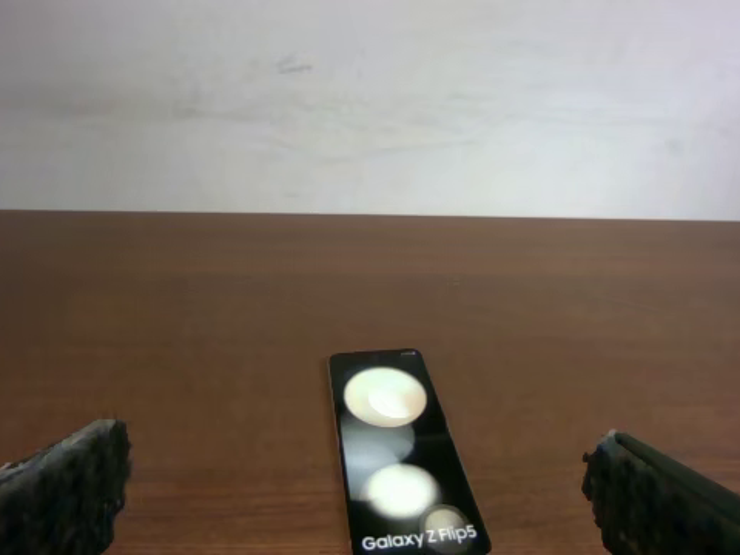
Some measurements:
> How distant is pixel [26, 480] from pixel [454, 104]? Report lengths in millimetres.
561
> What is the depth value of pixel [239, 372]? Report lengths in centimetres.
36
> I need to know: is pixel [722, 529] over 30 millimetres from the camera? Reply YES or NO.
YES
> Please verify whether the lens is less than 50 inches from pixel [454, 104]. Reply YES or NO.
YES
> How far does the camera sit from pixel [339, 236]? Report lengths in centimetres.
56
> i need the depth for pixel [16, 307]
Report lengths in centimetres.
42
